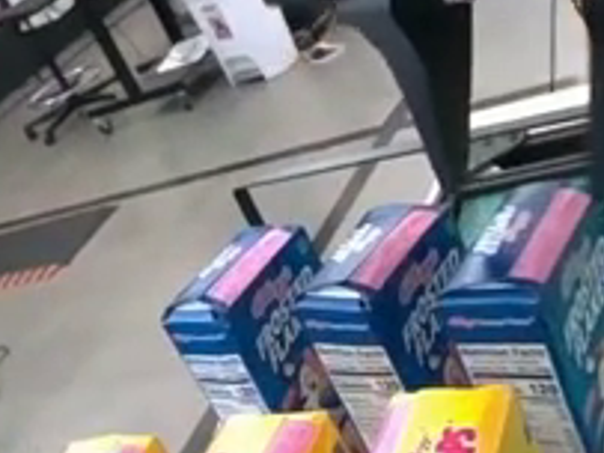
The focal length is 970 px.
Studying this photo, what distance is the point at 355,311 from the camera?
373 mm

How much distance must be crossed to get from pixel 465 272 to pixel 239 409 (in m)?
0.141

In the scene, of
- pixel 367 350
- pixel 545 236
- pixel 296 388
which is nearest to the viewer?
pixel 545 236

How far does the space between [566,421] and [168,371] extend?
2.288 metres

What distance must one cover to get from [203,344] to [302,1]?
0.505 ft

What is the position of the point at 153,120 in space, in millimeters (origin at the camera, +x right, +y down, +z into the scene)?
(-720, -498, 4710)

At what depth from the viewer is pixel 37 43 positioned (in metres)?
5.716

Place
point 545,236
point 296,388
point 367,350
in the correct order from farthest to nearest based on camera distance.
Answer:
point 296,388, point 367,350, point 545,236

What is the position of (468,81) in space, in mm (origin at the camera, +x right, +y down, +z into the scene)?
(63, -54, 376)

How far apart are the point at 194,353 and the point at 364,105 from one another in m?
3.243

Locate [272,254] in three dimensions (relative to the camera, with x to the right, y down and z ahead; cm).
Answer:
(-1.4, 1.4, 44.1)

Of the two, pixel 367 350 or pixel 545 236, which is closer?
pixel 545 236

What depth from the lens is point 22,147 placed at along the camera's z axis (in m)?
5.343

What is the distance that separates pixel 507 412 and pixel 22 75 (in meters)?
6.257

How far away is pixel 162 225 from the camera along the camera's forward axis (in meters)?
3.499

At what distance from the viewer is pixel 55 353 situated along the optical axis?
297.0cm

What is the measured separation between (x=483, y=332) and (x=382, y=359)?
49mm

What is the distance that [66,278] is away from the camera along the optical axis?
11.331 ft

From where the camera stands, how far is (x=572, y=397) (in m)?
0.343

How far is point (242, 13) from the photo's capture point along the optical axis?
4374 mm

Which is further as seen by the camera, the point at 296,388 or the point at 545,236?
the point at 296,388

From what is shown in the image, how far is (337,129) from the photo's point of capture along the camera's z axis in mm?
3542
